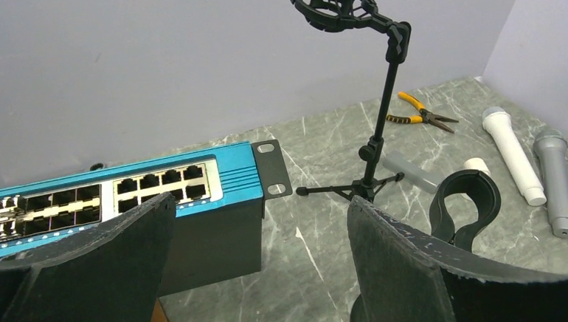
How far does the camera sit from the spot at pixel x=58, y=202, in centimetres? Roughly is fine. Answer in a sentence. The camera sees the spot at pixel x=58, y=202 at a depth of 19cm.
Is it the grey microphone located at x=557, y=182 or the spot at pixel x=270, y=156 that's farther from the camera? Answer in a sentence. Ranking the grey microphone located at x=557, y=182 and the spot at pixel x=270, y=156 by depth, the farther comes out as the grey microphone located at x=557, y=182.
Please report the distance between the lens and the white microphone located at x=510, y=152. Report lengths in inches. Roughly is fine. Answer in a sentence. The white microphone located at x=510, y=152 lies at roughly 24in from the camera.
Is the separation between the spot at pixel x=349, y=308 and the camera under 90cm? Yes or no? Yes.
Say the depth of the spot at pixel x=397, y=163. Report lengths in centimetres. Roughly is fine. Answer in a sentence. The spot at pixel x=397, y=163 sits 60cm from the camera.
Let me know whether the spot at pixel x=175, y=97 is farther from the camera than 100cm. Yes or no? No.
